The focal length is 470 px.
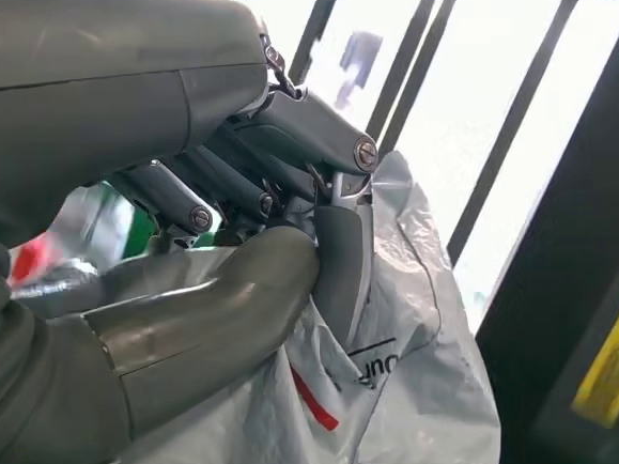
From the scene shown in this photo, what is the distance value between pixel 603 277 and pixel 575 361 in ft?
0.16

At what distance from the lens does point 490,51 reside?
2.21m

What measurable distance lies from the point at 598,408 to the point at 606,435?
0.01 meters

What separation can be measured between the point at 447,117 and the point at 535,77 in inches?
16.94

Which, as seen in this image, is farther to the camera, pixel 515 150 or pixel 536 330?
pixel 515 150

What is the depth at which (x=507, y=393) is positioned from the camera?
25.7 centimetres

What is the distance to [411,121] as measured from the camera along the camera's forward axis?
2357 mm

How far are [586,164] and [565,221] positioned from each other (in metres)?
0.03

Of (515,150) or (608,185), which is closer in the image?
(608,185)

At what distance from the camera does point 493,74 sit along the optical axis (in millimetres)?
2201

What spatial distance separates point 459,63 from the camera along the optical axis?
2265mm

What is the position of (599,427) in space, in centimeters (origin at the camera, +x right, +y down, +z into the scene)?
(15.8, 10.6, 23.8)

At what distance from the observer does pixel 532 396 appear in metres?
0.25

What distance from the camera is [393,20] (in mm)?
2362

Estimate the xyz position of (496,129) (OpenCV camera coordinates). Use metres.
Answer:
(0.906, -0.493, 2.193)

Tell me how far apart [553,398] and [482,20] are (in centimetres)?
237.7

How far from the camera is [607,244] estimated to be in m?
0.24

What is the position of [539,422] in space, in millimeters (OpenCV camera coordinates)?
(130, 108, 250)

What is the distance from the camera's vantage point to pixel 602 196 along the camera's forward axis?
0.783ft

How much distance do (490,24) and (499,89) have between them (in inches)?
12.66
